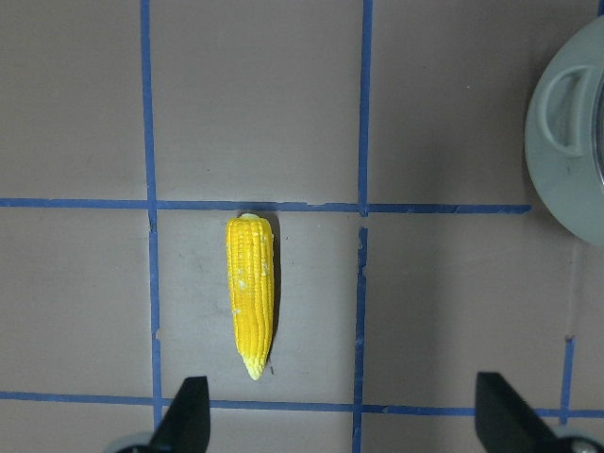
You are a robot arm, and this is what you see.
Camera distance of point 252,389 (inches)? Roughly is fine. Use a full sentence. The z-distance from the camera to point 252,389 is 20 inches.
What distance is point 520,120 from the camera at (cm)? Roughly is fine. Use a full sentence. The z-distance from the camera to point 520,120 is 47 centimeters.
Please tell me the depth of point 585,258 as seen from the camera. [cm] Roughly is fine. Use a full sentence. Point 585,258 has a depth from the camera of 48 centimeters.
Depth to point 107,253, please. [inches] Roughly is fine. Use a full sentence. Relative to the camera, point 107,253 sits at a depth of 20 inches.
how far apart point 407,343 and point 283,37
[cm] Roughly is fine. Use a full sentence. distance from point 407,343 to point 283,37 is roughly 37 centimeters
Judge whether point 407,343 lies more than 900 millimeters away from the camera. no
